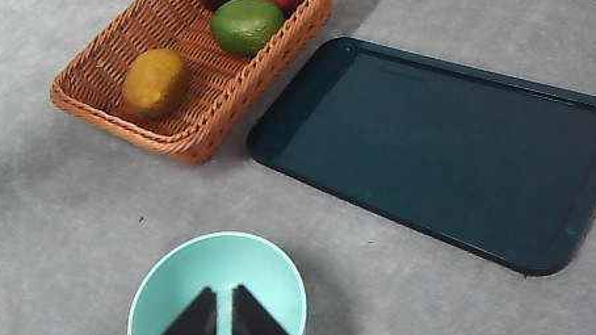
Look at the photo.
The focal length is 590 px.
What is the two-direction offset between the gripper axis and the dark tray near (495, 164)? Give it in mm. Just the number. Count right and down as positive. 205, 90
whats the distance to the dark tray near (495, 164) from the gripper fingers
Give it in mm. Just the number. 383
